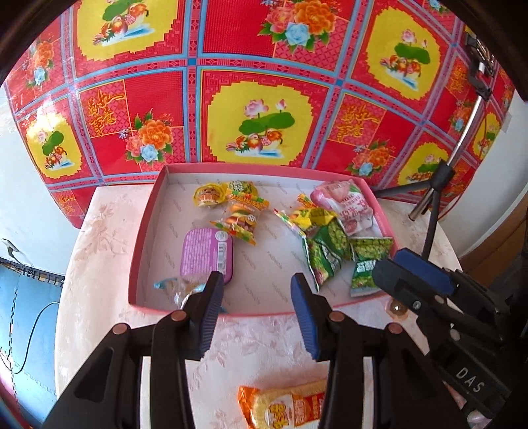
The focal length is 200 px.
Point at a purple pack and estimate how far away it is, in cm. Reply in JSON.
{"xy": [208, 247], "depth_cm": 18.0}
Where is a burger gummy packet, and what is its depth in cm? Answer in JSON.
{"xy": [244, 207], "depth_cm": 20.8}
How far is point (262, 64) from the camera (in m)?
0.144
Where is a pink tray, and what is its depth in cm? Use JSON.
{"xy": [264, 268], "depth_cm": 19.7}
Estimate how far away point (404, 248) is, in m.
0.127
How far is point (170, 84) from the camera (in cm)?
14.9
